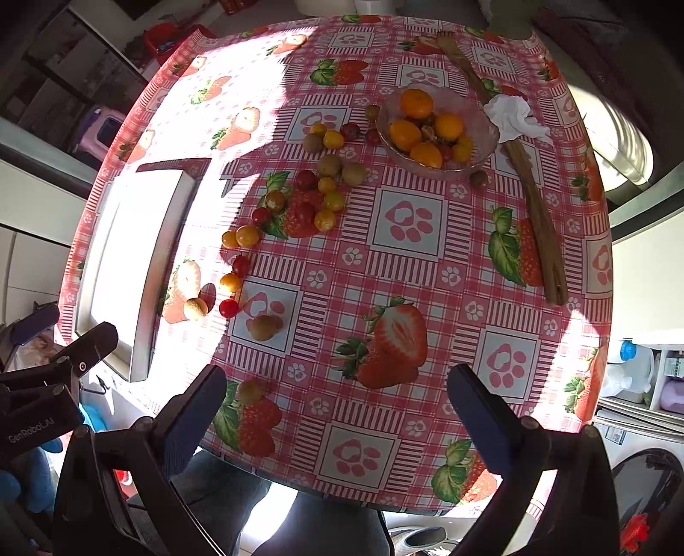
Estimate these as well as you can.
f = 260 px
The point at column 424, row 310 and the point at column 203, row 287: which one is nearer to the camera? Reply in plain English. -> Looking at the point at column 424, row 310 and the point at column 203, row 287, what sits nearer the lens is the point at column 424, row 310.
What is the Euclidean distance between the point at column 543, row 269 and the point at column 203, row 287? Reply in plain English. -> The distance separating the point at column 543, row 269 and the point at column 203, row 287 is roughly 0.38m.
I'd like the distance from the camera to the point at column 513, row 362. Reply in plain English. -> The point at column 513, row 362 is at a depth of 0.21m.
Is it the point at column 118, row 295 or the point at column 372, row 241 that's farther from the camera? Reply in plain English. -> From the camera's viewpoint, the farther of the point at column 118, row 295 and the point at column 372, row 241 is the point at column 118, row 295.
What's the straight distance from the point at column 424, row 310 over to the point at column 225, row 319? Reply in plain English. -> The point at column 424, row 310 and the point at column 225, row 319 are 0.21m apart.
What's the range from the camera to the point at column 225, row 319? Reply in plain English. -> The distance between the lens and the point at column 225, row 319 is 0.27m.
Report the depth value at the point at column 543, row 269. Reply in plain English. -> The point at column 543, row 269 sits 0.21m from the camera.
